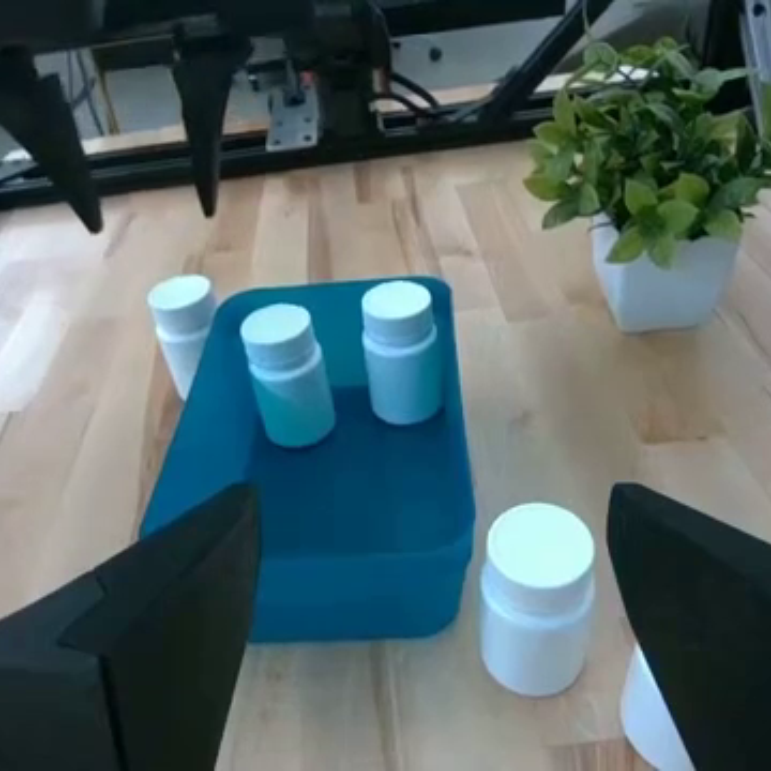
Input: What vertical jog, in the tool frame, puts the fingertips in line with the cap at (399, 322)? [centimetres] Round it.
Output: Move the gripper 3 cm down.
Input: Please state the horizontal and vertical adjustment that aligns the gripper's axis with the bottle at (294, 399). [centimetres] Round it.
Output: You'd move 5 cm left and 7 cm down.
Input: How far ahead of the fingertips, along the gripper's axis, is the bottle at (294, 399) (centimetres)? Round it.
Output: Approximately 24 cm.
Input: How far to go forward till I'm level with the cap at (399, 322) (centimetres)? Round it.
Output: I'd say 24 cm.
